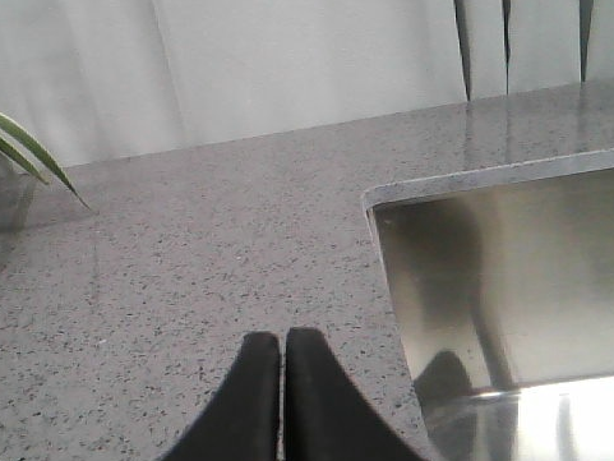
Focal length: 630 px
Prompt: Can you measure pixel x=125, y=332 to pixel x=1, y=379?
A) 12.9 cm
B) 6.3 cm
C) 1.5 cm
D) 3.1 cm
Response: B

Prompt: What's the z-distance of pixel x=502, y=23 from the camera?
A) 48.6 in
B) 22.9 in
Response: B

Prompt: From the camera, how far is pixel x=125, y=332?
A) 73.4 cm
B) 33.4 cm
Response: B

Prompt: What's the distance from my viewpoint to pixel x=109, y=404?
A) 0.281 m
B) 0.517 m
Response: A

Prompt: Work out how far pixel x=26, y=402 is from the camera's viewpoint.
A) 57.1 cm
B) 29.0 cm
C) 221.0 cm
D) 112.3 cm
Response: B

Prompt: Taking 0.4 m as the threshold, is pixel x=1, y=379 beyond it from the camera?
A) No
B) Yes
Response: A

